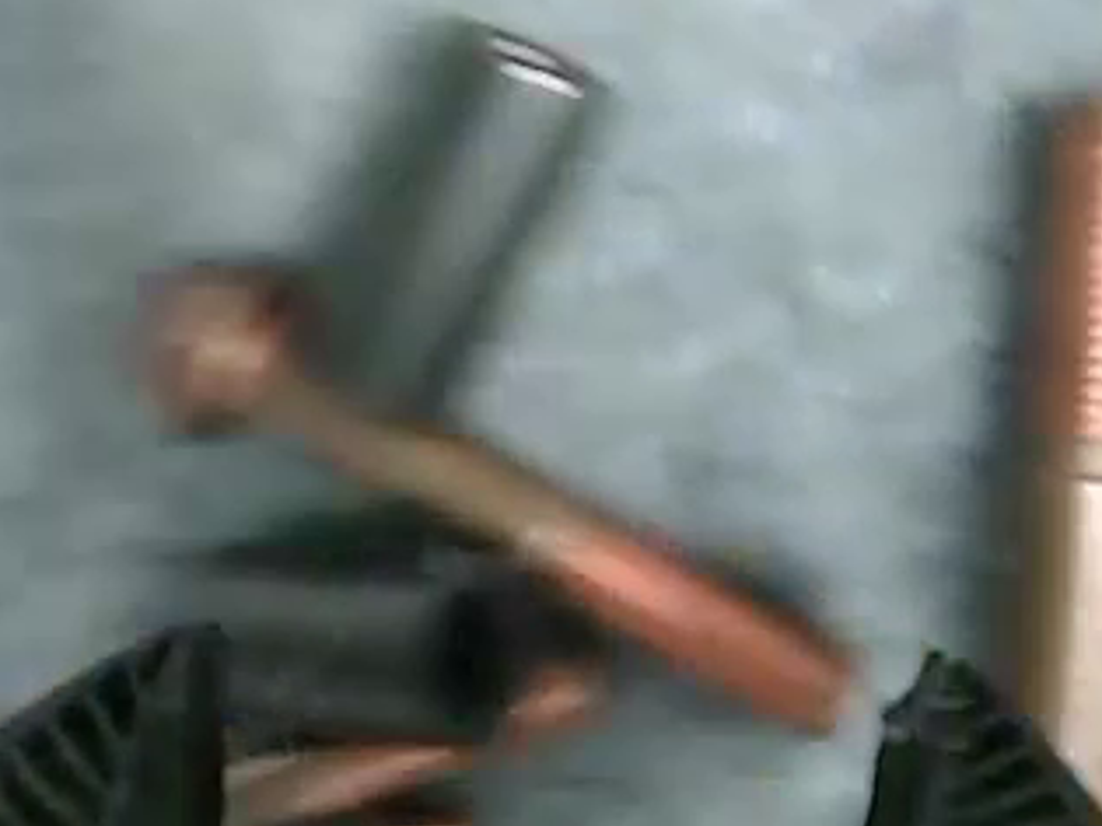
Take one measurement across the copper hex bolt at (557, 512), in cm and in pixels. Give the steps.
Physical size ≈ 7.4 cm
Endpoints: (148, 311), (820, 641)
Apparent size = √((820 − 148)² + (641 − 311)²) = 749 px
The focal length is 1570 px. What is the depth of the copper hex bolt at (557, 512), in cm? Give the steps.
Distance = focal length × physical size ÷ apparent size = 1570 × 7.4 ÷ 749 = 15.5 cm
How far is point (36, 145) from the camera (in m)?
0.175
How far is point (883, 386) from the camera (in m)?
0.133
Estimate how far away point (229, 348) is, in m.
0.152
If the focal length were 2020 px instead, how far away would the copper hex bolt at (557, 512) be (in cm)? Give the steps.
Distance = focal length × physical size ÷ apparent size = 2020 × 7.4 ÷ 749 = 20.0 cm
